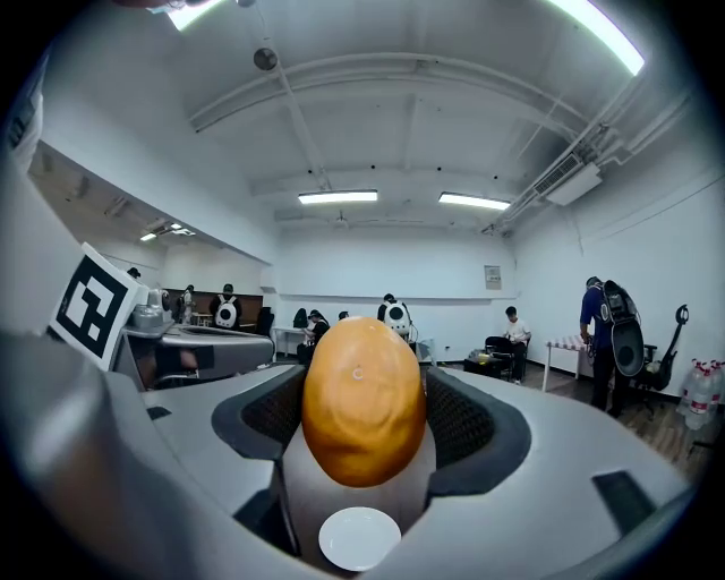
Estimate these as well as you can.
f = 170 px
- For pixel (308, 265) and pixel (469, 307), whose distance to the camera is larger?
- Pixel (308, 265).
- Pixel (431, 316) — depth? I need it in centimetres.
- About 389 cm.
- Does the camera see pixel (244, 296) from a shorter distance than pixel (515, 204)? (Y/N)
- N.
